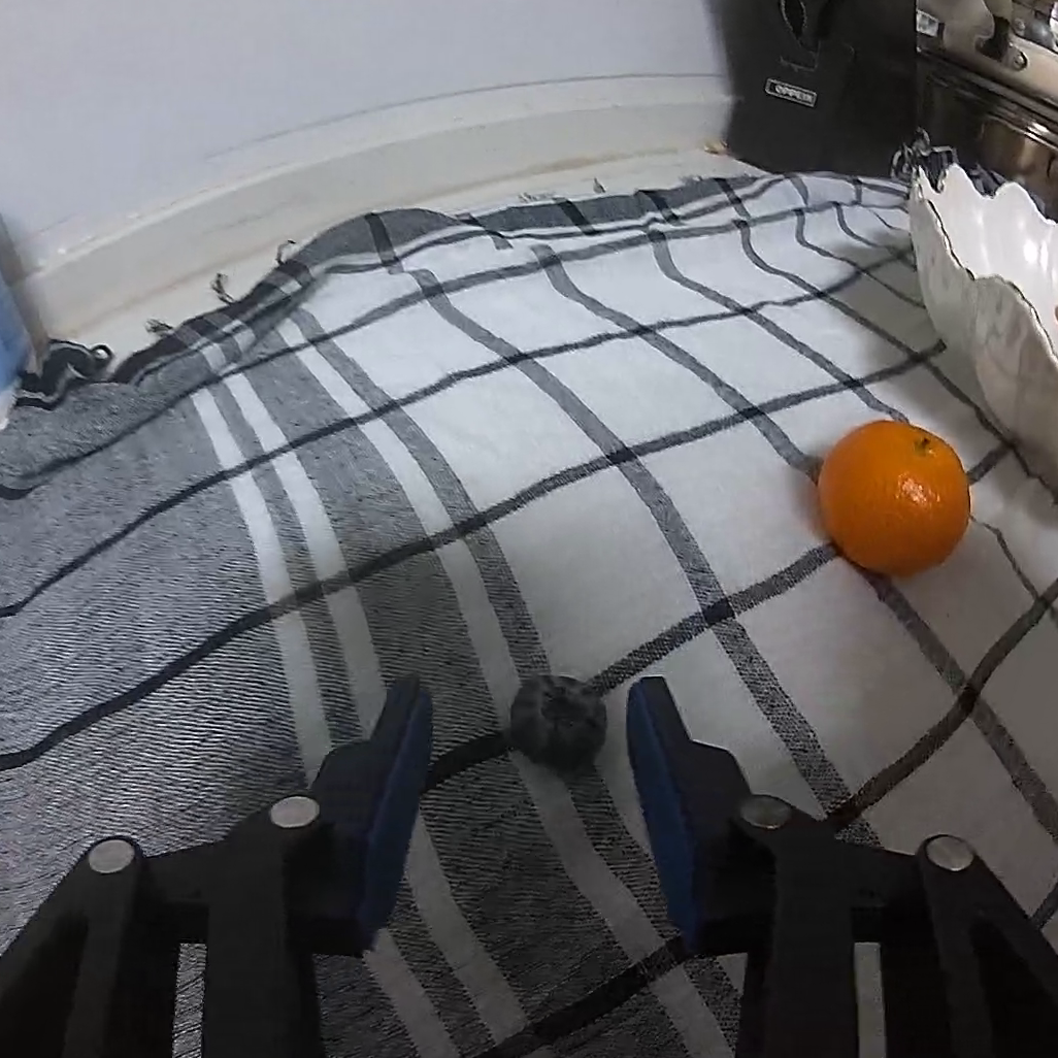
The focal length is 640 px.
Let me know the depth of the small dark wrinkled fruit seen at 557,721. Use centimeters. About 13.2 cm
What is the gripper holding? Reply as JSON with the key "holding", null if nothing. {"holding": null}
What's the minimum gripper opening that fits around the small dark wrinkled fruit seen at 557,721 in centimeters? About 2.2 cm
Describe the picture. An open black gripper with blue pads is over a small dark round object on a grey and white checked cloth, with an orange and a white scalloped bowl to the right.
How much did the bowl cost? I can't tell its price from the photo.
